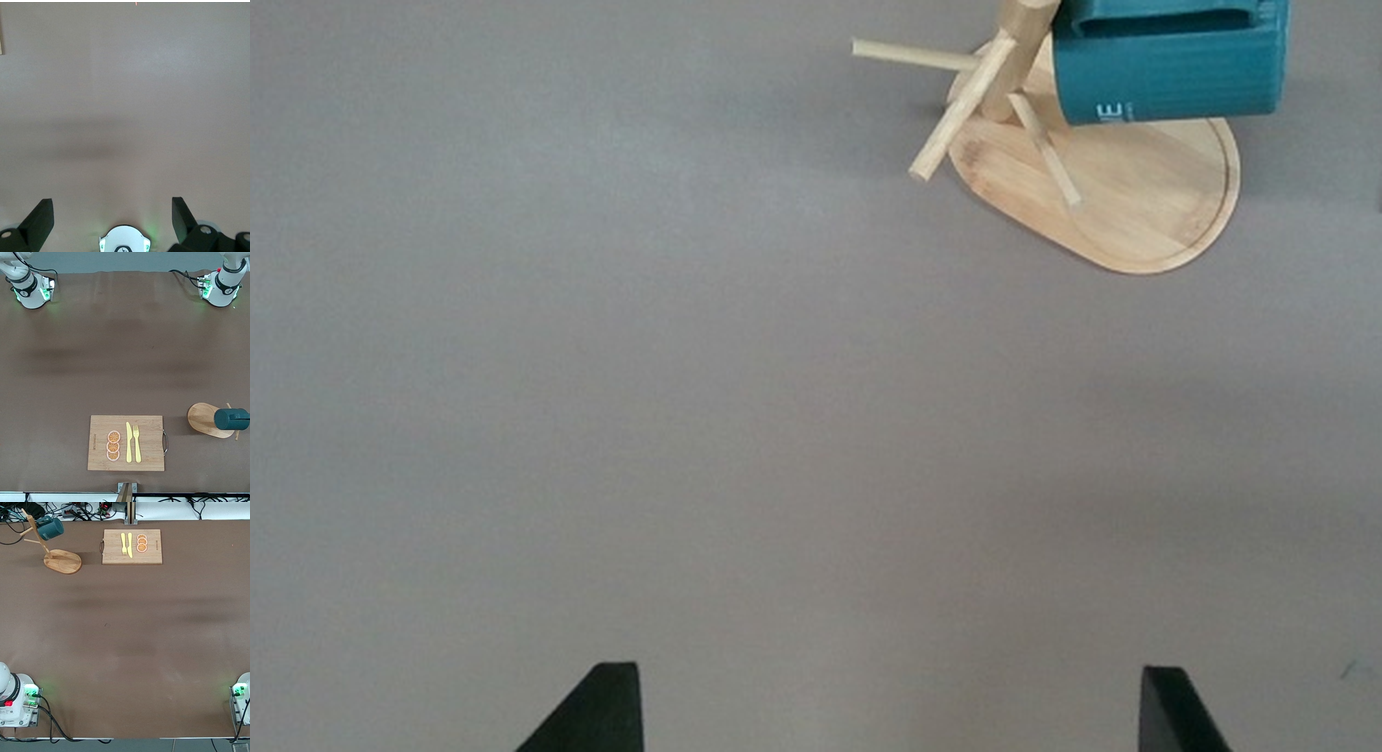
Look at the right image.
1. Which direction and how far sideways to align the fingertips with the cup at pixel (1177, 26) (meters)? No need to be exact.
Probably 0.11 m right.
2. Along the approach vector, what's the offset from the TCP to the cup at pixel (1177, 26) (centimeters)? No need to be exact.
20 cm more.
